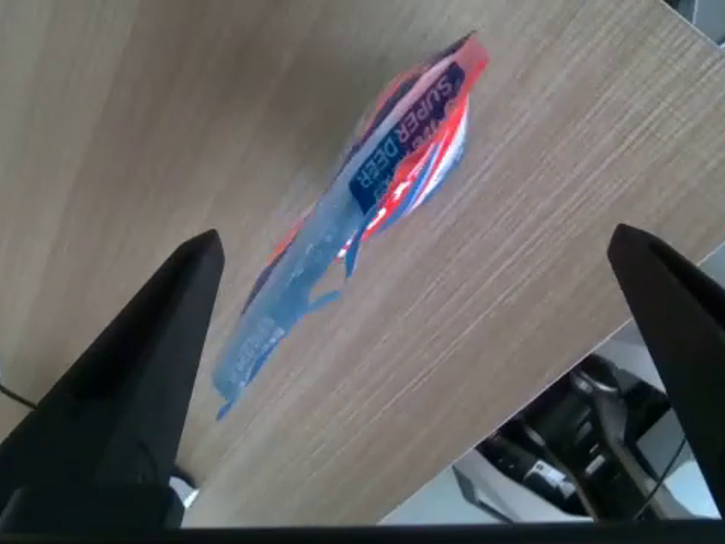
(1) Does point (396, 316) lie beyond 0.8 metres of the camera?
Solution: no
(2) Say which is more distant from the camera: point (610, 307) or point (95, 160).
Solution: That's point (95, 160).
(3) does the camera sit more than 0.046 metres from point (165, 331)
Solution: yes
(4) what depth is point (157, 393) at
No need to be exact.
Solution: About 0.09 metres from the camera.
